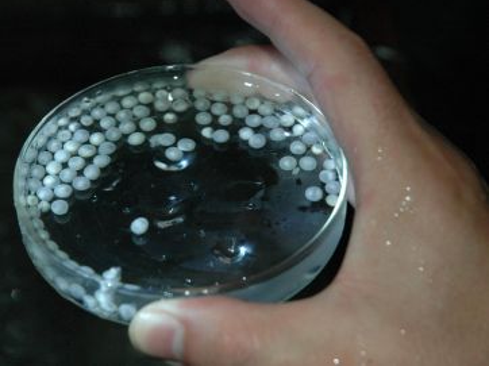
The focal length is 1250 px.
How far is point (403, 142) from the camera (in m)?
0.32
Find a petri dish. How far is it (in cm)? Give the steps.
Position in the image: (181, 189)
Endpoints: (14, 200), (346, 176)
Size in the image = √((346 - 14)² + (200 - 176)²) = 333 px
Physical size ≈ 9.4 cm
Distance = focal length · physical size / size in the image = 1250 · 9.4 / 333 = 35.3 cm
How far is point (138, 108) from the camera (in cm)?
37.6
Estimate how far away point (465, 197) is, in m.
0.32
